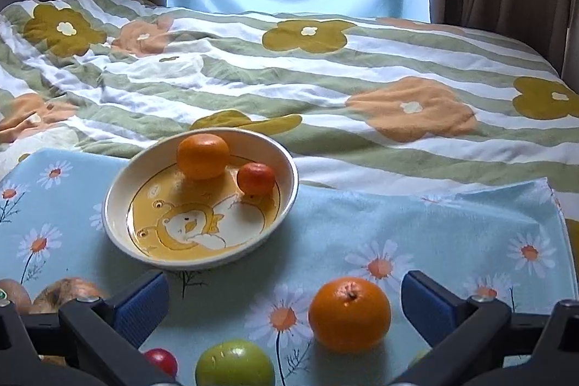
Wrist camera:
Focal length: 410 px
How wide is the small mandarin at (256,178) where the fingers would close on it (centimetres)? 4.0 centimetres
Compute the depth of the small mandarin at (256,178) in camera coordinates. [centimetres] 40.5 centimetres
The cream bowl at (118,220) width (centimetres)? 19.9 centimetres
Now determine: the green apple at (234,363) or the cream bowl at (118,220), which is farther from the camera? the cream bowl
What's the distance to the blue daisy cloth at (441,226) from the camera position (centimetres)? 38.0 centimetres
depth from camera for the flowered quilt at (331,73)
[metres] 1.008 metres
